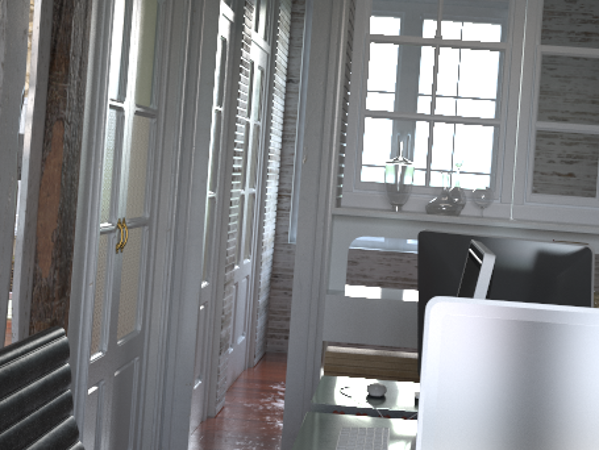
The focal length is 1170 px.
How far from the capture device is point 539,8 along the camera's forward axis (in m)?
4.93

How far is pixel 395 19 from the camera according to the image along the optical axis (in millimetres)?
4990

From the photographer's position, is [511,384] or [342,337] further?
[342,337]

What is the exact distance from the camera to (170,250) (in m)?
4.63

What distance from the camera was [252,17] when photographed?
6.44 meters

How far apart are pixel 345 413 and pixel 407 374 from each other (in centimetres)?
154

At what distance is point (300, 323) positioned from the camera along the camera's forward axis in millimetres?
4722

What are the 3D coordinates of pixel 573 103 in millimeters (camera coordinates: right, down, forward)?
(1176, -522, 4940)

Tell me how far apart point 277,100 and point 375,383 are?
482 centimetres

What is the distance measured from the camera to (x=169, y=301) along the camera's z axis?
4646mm

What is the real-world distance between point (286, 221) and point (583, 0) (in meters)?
3.93

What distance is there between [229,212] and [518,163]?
1848 millimetres

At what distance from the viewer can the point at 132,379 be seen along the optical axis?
14.7 feet

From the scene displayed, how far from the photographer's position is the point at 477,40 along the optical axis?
4964 millimetres

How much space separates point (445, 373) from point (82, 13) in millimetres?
2094

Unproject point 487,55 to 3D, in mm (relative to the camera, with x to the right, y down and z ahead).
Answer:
(811, -729, 4964)

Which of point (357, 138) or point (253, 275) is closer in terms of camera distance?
point (357, 138)

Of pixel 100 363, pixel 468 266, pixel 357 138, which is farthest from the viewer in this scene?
pixel 357 138

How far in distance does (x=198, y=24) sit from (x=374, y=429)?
92.4 inches

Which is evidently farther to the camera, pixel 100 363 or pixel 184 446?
pixel 184 446

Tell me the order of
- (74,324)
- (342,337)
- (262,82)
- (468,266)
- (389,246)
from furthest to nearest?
1. (389,246)
2. (262,82)
3. (342,337)
4. (74,324)
5. (468,266)

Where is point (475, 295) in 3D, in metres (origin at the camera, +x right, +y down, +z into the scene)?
(0.35, 0.14, 2.32)

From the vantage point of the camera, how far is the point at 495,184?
4.97m
